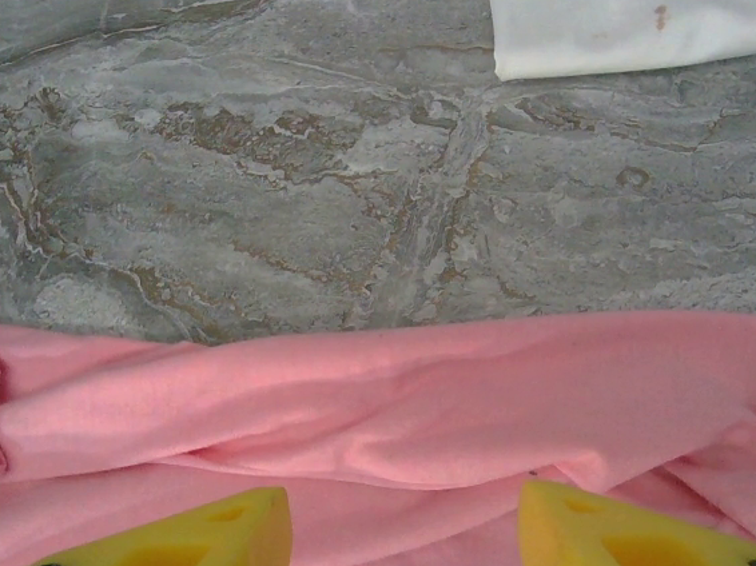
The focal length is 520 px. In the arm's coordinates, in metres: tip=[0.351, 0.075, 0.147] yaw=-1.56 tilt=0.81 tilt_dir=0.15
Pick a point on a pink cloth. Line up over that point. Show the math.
Pink cloth: at (404, 438)
Going straight down, the gripper lands at: (449, 507)
Offset right in the image ≈ -0.017 m
Offset up in the image ≈ 0.027 m
Image right, in the arm's axes = (cos(yaw), sin(yaw)) = (cos(-1.56), sin(-1.56)) = (0.011, -1.000)
Image up, in the arm's axes = (-sin(yaw), cos(yaw)) = (1.000, 0.011)
Move = offset right · image right + offset up · image up = -0.017 · (0.011, -1.000) + 0.027 · (1.000, 0.011) = (0.027, 0.017) m
New position = tip + move = (0.351, 0.075) + (0.027, 0.017) = (0.378, 0.092) m
Distance to move = √(0.027² + 0.017²) = 0.032 m
Lined up before the move (within 0.02 m)? 0.032 ≥ 0.02, so no
